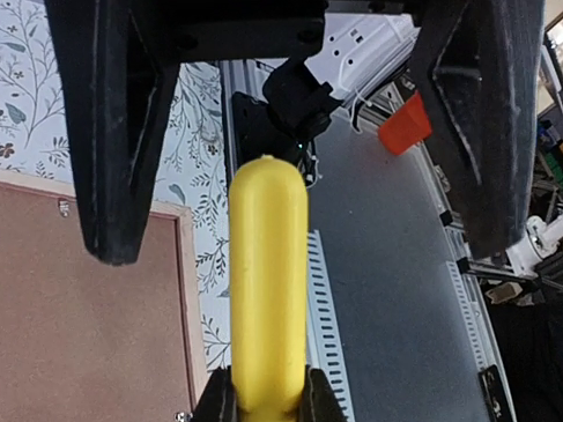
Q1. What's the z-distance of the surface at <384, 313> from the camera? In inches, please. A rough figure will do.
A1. Around 21 in.

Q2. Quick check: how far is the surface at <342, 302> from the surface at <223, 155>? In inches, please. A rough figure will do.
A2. It's about 10 in.

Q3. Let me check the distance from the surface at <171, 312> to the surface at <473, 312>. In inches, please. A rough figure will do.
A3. Just about 23 in.

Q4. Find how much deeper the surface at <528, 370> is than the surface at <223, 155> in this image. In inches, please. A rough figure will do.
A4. 11 in.

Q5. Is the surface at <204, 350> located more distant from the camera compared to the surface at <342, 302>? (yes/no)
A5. No

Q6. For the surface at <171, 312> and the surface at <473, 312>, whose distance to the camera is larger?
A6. I think the surface at <473, 312>.

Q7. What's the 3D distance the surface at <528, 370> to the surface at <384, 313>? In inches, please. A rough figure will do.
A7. I get 23 in.

